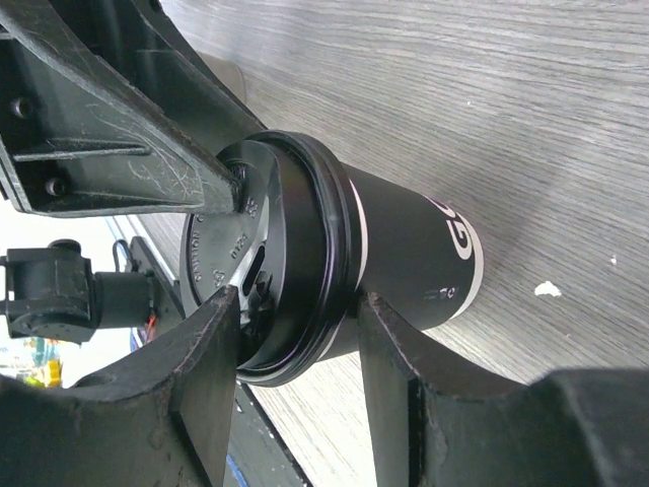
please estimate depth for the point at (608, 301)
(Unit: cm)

Around 16.5cm.

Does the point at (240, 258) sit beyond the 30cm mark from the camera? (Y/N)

N.

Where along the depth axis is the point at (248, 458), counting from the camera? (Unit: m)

Around 0.340m.

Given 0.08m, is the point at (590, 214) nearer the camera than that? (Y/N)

N.

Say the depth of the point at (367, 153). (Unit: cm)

Around 26.1cm.

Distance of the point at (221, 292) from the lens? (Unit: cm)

Around 13.9cm.

